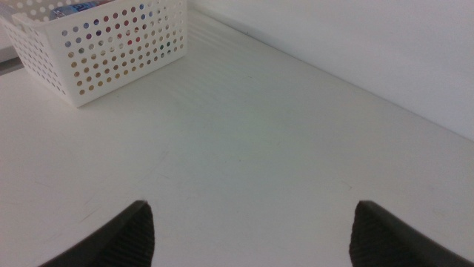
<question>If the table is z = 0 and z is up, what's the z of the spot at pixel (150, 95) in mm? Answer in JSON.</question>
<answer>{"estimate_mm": 0}</answer>
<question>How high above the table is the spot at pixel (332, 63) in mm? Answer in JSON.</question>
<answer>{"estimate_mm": 22}</answer>
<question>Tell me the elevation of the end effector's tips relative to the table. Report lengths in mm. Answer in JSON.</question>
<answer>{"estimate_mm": 221}</answer>
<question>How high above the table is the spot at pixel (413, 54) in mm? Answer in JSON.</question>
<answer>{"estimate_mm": 90}</answer>
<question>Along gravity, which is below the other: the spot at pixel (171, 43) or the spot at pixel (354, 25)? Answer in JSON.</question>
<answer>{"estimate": "spot at pixel (171, 43)"}</answer>
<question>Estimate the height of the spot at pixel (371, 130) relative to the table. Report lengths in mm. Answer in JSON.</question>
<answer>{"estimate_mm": 0}</answer>
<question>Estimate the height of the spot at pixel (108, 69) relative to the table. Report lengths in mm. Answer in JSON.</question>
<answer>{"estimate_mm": 44}</answer>
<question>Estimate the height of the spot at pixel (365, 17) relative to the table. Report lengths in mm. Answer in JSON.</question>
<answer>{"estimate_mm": 119}</answer>
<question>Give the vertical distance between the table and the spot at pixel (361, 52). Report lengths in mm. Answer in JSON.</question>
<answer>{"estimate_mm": 63}</answer>
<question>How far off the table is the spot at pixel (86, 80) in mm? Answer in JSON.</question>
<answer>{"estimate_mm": 44}</answer>
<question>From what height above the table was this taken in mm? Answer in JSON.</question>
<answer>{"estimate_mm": 324}</answer>
